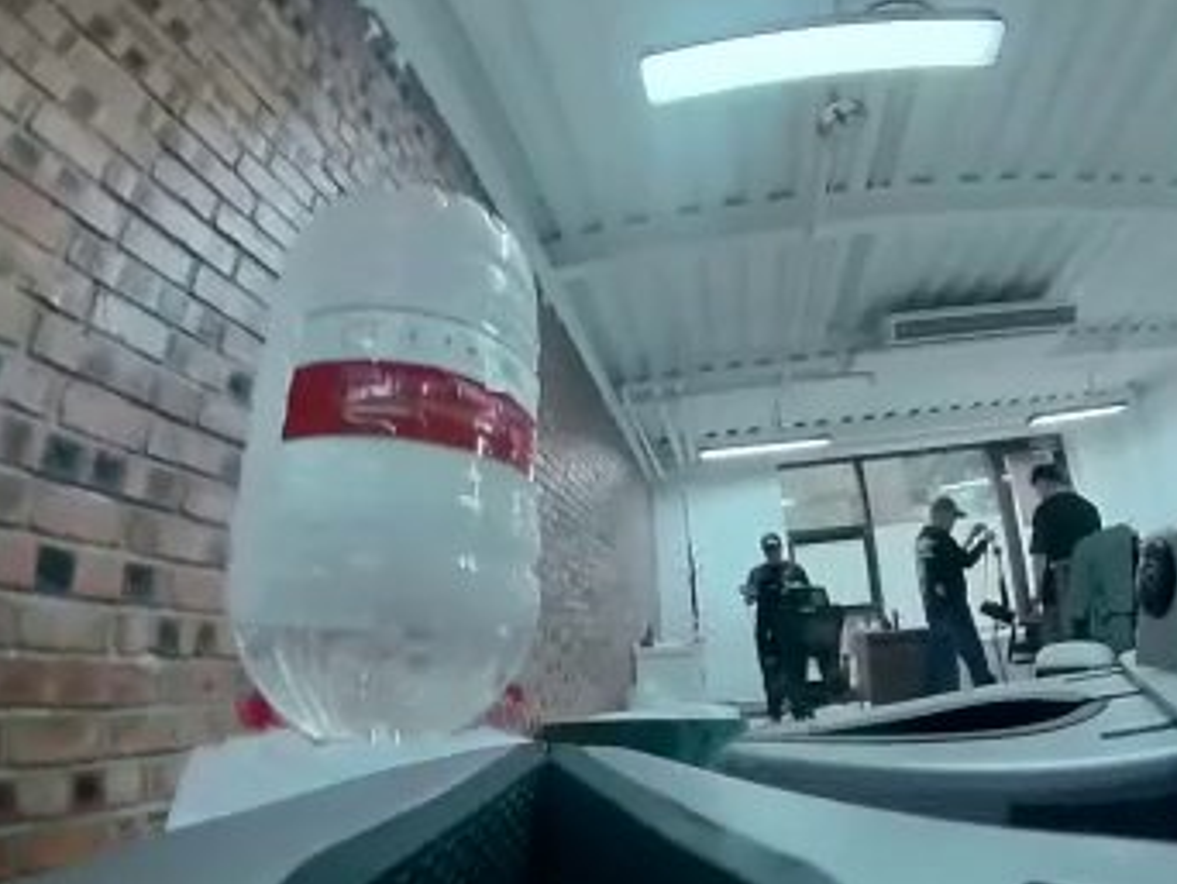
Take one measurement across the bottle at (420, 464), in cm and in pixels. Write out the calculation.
Physical size ≈ 19.8 cm
Endpoints: (246, 464), (531, 464)
Size in pixels = 531 - 246 = 285 px
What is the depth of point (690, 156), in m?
2.066
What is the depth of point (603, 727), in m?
1.343
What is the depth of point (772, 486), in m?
4.364
